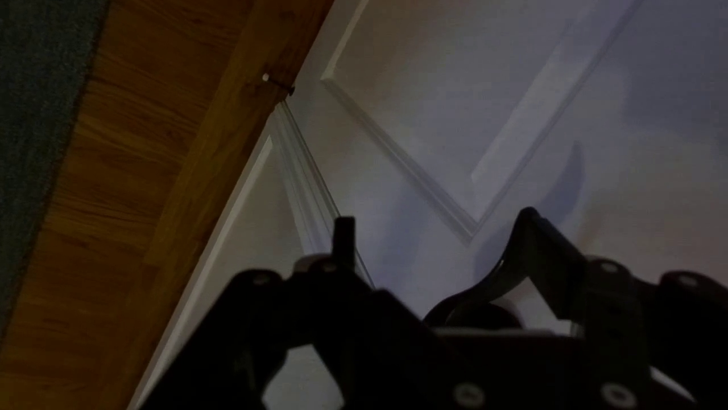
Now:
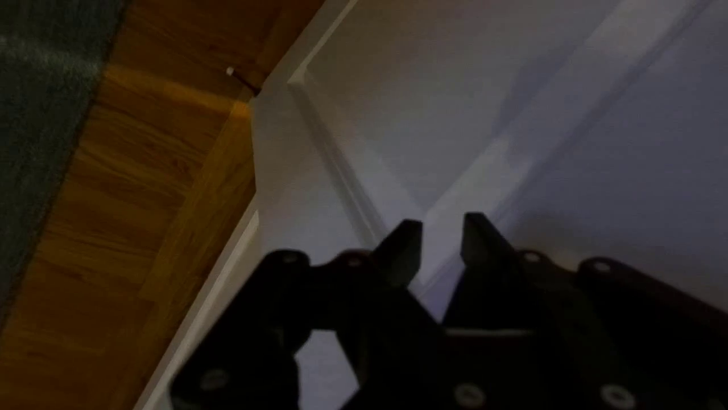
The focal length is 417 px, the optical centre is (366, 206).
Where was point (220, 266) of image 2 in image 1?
[218, 231]
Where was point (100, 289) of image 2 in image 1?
[107, 257]
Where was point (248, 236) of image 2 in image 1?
[242, 199]
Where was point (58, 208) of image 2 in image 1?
[62, 180]
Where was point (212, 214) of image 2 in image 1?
[208, 182]
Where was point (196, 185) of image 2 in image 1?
[191, 155]
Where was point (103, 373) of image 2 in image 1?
[115, 338]
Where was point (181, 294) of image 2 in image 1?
[183, 260]
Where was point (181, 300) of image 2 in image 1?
[183, 266]
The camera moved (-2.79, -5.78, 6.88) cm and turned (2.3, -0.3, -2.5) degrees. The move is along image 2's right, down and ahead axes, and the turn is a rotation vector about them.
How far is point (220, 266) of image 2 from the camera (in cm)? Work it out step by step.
Match in image 1: (218, 231)
Lens distortion: small
With the camera's turn undone = (218, 231) rotated by (-2.3, 0.3, 2.5) degrees = (219, 241)
Parallax in y = 241 − 266 = -25 px
Pixels from centre = 241 − 206 = 35 px
Depth = (focal length × move down − pixels from centre × move ahead) ÷ parallax = (417 × (-5.78) − 35 × 6.88) ÷ (-25) = (-2410.26 − 240.8) ÷ (-25) = -2651.06 ÷ (-25) = 106.0 cm
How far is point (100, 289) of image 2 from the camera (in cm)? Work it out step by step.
Match in image 1: (107, 257)
Lens distortion: small
With the camera's turn undone = (107, 257) rotated by (-2.3, 0.3, 2.5) degrees = (106, 263)
Parallax in y = 263 − 289 = -26 px
Pixels from centre = 263 − 206 = 57 px
Depth = (focal length × move down − pixels from centre × move ahead) ÷ parallax = (417 × (-5.78) − 57 × 6.88) ÷ (-26) = (-2410.26 − 392.16) ÷ (-26) = -2802.42 ÷ (-26) = 107.8 cm
